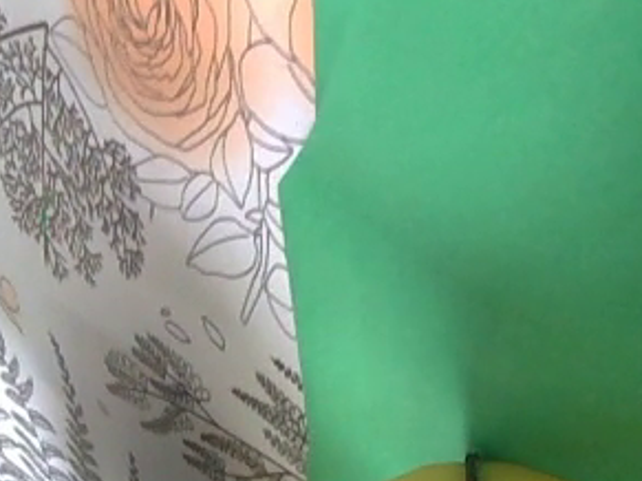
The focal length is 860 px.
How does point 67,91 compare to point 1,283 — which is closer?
point 67,91

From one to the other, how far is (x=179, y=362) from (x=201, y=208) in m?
0.031

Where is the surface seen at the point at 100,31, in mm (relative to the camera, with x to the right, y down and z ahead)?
(-30, -29, 123)

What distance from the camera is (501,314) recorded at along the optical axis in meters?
0.082

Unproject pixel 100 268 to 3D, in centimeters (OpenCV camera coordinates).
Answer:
(-3.5, 0.4, 14.8)

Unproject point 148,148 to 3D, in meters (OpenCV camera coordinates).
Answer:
(-0.023, -0.013, 0.124)

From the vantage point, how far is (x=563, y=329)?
7.8 cm

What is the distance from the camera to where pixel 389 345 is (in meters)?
0.097

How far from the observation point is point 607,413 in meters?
0.077

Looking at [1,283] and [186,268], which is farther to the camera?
[1,283]

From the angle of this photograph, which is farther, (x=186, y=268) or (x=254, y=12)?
(x=186, y=268)

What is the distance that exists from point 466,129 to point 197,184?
50 millimetres

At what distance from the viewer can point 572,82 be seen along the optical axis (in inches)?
2.68

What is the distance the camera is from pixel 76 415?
0.585 feet

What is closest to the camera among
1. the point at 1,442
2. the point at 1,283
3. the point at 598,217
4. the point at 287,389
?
the point at 598,217

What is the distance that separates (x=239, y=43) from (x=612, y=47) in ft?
0.160

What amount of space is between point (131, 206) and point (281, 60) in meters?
0.046

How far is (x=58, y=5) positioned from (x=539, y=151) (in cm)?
8.4

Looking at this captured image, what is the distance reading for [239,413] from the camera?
130 mm

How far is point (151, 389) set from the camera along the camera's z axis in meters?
0.149

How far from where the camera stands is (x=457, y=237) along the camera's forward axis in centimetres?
8.3

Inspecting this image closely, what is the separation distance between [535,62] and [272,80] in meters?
0.037

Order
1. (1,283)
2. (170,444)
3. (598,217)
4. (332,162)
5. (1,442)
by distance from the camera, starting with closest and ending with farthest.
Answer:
1. (598,217)
2. (332,162)
3. (170,444)
4. (1,283)
5. (1,442)
